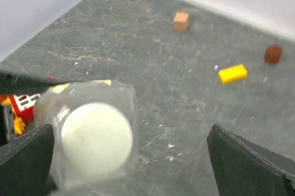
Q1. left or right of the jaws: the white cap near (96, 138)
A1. left

